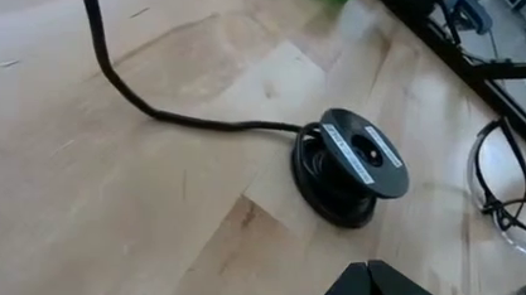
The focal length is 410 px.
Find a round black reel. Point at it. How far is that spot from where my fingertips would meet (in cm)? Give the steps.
Where the fingertips would meet: pixel (362, 280), depth ~ 11.0 cm
Round black reel: pixel (348, 167), depth ~ 22.4 cm
Forward = object depth - fingertip depth = 22.4 - 11.0 = 11.4 cm
Right of the fingertips ~ 0.3 cm
Down from the fingertips ~ -4.2 cm
Straight-line distance = sqrt(forward**2 + right**2 + down**2) = sqrt(11.4**2 + 0.3**2 + (-4.2)**2) = 12.2 cm
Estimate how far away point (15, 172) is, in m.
0.146
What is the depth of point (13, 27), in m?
0.180
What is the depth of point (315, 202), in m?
0.237
